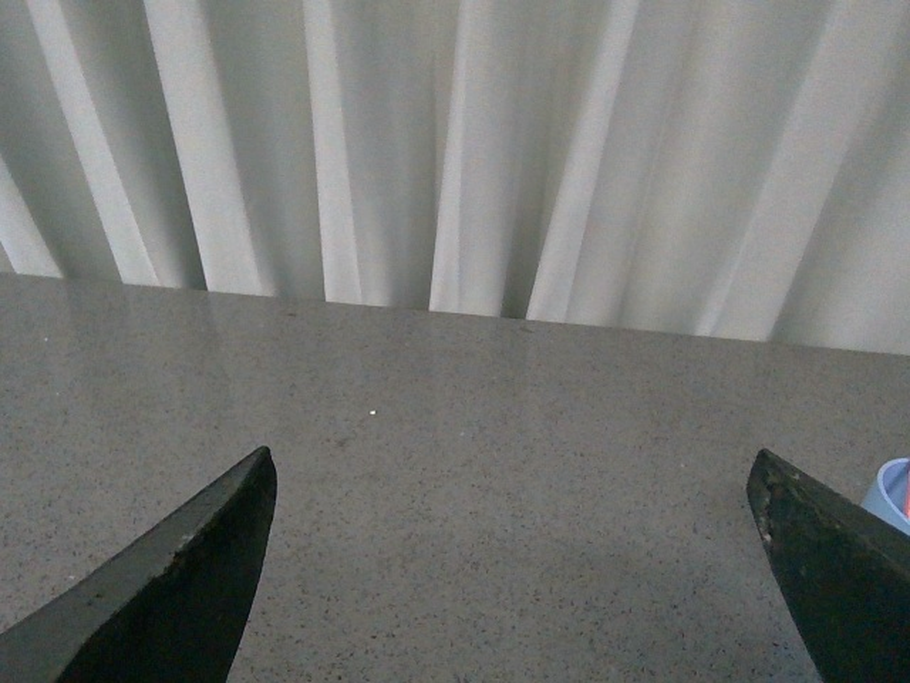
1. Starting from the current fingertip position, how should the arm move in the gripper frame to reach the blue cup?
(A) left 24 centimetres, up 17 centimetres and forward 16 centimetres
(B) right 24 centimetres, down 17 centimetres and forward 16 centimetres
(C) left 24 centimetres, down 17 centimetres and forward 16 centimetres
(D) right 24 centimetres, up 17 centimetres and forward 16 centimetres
(B)
